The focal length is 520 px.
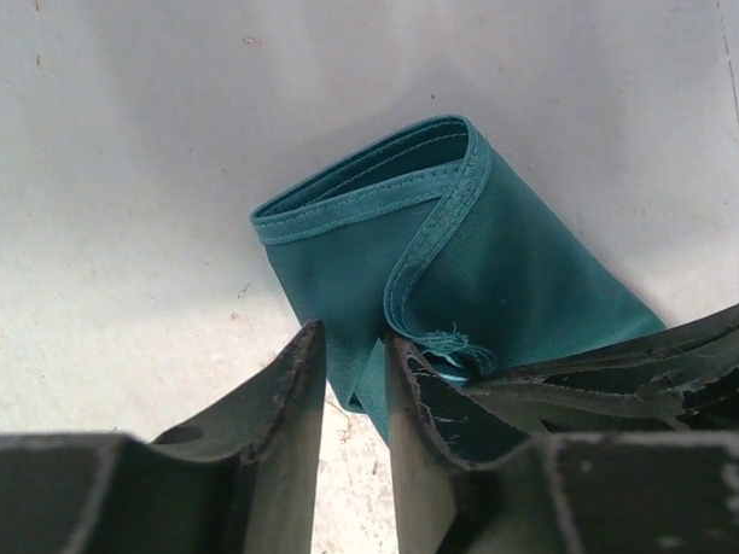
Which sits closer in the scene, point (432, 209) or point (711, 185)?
point (432, 209)

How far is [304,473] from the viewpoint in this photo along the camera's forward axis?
10.8cm

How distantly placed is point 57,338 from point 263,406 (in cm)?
11.0

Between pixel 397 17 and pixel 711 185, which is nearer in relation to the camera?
pixel 397 17

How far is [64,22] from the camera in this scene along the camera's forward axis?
0.456 feet

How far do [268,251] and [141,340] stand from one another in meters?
0.056

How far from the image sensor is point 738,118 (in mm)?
164

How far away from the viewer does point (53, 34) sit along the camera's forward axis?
0.139 meters

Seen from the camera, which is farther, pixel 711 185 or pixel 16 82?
pixel 711 185

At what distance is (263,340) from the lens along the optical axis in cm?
17.0

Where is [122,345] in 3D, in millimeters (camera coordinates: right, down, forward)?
(-81, 22, 166)

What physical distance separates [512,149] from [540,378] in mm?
72

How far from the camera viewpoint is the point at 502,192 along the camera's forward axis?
139 millimetres

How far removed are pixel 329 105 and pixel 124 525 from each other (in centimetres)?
13.6

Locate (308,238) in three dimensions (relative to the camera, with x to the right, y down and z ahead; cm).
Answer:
(-1.7, -1.1, 14.5)

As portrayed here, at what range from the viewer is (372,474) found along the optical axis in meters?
0.189

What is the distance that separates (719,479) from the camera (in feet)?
0.108

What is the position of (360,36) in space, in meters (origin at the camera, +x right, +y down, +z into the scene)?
(-0.003, -0.068, 0.147)

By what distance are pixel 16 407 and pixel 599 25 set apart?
22.0 centimetres

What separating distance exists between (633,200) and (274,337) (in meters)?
0.124

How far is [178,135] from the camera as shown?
150 millimetres
